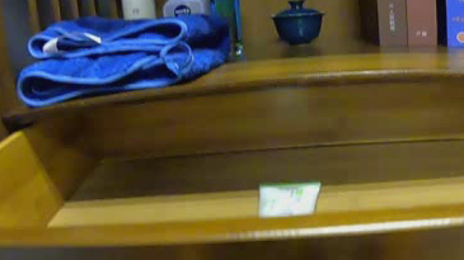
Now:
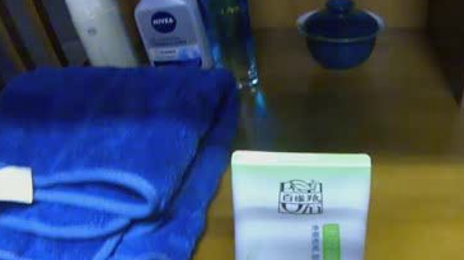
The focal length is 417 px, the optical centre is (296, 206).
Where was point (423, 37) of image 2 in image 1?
[357, 36]
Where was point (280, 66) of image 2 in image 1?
[257, 47]
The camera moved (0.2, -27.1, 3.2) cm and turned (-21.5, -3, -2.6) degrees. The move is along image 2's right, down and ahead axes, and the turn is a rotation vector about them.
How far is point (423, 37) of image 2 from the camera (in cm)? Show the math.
In image 1: (357, 36)
Lens distortion: too large to triangulate
Depth ≈ 38.6 cm
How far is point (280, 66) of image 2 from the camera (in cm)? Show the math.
In image 1: (257, 47)
Lens distortion: too large to triangulate
Depth ≈ 36.0 cm
